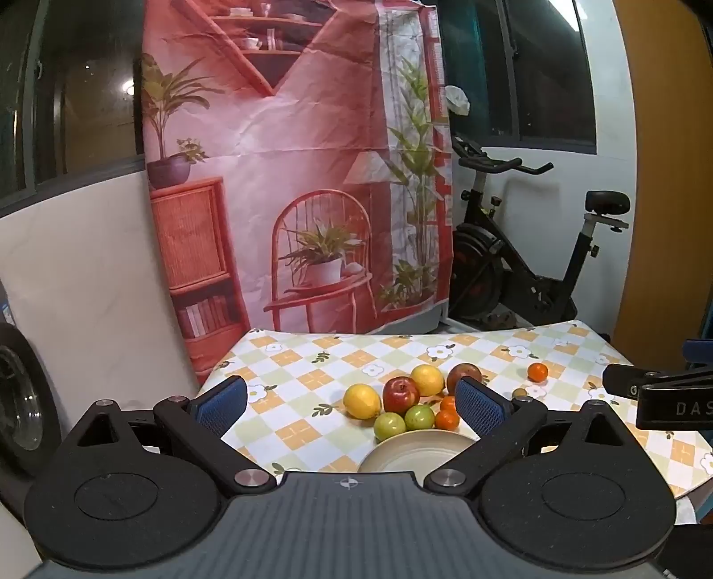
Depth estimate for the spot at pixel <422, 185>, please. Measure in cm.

Around 134.7 cm.

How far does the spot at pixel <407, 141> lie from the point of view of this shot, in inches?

The depth is 48.4 in.

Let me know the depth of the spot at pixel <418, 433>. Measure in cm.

The depth is 44.5 cm.

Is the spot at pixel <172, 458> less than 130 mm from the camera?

Yes

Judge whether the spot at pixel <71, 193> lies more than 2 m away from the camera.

No

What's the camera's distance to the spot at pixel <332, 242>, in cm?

Roughly 115.9 cm from the viewpoint.

